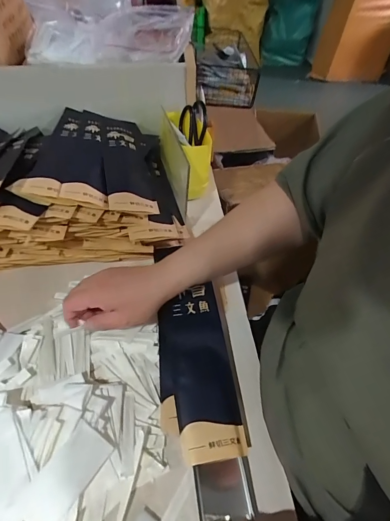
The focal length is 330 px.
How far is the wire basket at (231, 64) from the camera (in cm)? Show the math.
Opposite edges: (228, 30), (228, 107)
True size ≈ 19.4 cm
Apparent size = 107 - 30 = 77 px
Depth = focal length · true size / apparent size = 330 · 19.4 / 77 = 83.1 cm
